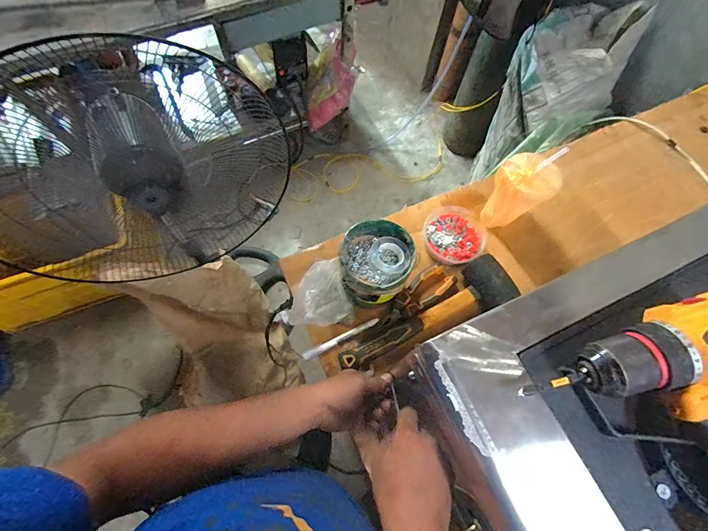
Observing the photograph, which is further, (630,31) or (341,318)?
(630,31)

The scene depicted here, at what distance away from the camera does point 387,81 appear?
1835 mm

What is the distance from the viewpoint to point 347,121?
1694mm

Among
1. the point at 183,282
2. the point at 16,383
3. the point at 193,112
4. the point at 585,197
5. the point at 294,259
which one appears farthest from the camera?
the point at 193,112

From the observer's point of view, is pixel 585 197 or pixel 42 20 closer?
pixel 585 197

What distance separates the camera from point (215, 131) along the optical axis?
4.759 feet

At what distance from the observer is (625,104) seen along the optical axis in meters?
1.062

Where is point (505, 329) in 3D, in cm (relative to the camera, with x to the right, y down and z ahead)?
(13.2, 5.6, 30.2)

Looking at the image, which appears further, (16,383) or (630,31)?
(16,383)

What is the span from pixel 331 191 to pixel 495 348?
1426mm

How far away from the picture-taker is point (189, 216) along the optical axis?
1.471 meters

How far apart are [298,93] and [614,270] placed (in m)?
1.522

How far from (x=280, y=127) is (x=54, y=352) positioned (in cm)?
125.0

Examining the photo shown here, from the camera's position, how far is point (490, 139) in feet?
4.241

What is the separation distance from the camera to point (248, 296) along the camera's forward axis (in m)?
1.005

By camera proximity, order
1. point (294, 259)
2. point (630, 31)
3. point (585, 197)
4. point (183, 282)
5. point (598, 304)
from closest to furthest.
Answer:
point (598, 304), point (294, 259), point (585, 197), point (183, 282), point (630, 31)

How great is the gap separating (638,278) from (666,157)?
63.9 cm

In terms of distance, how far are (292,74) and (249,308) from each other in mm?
1061

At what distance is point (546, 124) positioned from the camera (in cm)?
106.4

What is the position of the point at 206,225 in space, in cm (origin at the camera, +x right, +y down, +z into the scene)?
(-65.2, -17.7, 152.8)

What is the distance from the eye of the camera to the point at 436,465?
334mm

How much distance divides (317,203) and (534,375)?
142.2cm

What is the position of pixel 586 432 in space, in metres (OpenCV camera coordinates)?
(0.183, 0.131, 0.272)
